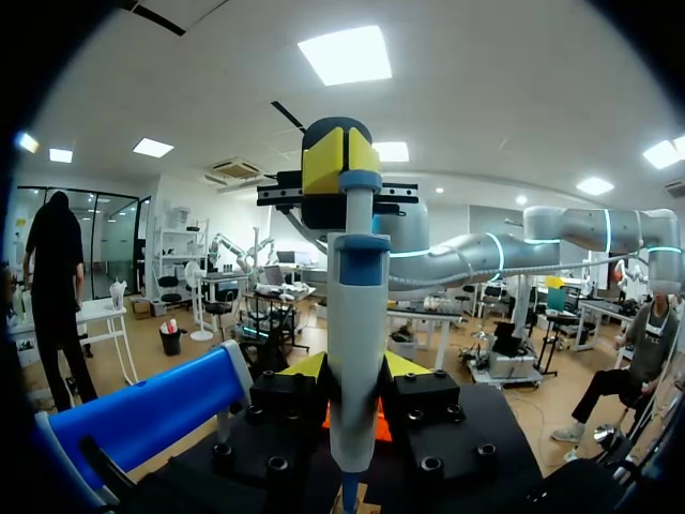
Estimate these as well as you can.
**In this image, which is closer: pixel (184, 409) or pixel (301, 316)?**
Pixel (184, 409)

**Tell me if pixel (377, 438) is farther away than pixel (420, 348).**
No

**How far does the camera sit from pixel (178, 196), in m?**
Roughly 3.53 meters

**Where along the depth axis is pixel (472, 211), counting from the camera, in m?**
Roughly 4.68 meters

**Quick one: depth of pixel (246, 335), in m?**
Roughly 2.53 meters

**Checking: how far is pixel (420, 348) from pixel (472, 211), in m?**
Roughly 3.62 meters

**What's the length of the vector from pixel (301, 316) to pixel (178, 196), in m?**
Roughly 3.62 meters

